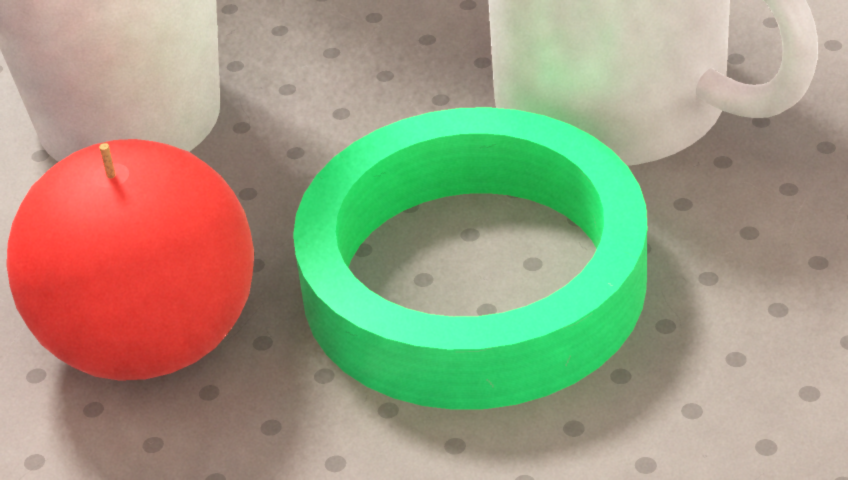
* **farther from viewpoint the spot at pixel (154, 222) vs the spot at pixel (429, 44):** spot at pixel (429, 44)
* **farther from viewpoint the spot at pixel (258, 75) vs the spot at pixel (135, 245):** spot at pixel (258, 75)
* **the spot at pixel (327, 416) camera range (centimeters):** 53.5
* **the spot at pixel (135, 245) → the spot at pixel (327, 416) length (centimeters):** 7.3
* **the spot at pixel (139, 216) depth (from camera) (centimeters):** 51.1
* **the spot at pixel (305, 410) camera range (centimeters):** 53.8
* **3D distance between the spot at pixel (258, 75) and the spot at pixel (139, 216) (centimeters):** 14.5
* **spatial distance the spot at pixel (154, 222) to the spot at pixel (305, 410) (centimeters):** 6.9
